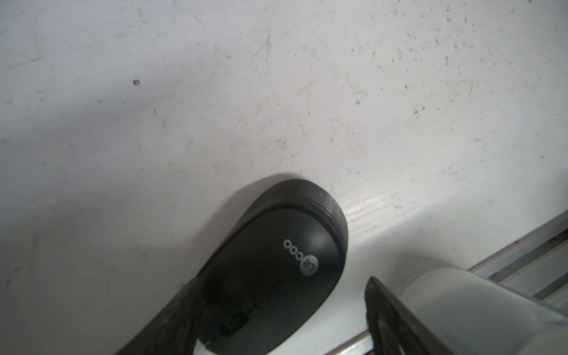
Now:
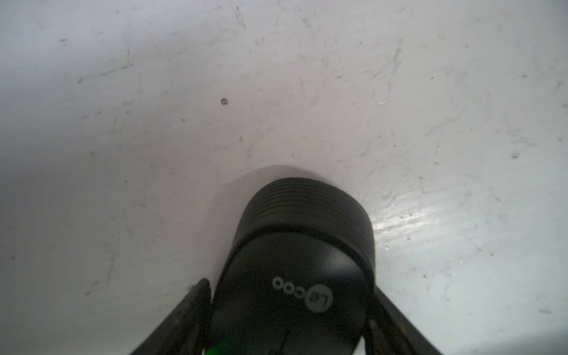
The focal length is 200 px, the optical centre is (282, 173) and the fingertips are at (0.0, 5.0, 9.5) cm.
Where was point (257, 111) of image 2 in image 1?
[166, 87]
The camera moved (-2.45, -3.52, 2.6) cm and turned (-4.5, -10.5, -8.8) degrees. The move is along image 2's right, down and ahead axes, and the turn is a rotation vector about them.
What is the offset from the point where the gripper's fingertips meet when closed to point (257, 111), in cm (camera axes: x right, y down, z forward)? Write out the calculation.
Match in image 1: (166, 87)
Lens distortion: small
Corrected for the turn = (166, 87) rotated by (4.5, 10.5, 8.8) degrees = (222, 62)
Shift in y = 62 - 111 = -49 px
Pixels from centre = 62 - 173 = -111 px
Depth = (focal length * move down - pixels from centre * move ahead) / shift = (200 * (-3.52) - (-111) * 2.6) / (-49) = (-704 - (-288.6)) / (-49) = -415.4 / (-49) = 8.5 cm
Right of the camera = (x - centre x) * depth / focal length = (257 - 282) * 8.5 / 200 = -1.1 cm
Down from the camera = (y - centre y) * depth / focal length = (111 - 173) * 8.5 / 200 = -2.6 cm
Offset = (right, down, depth) - fingertips = (-1.1, -2.6, 8.5) - (0.0, 5.0, 9.5) = (-1.1, -7.6, -1.0) cm
Between the fingers? no
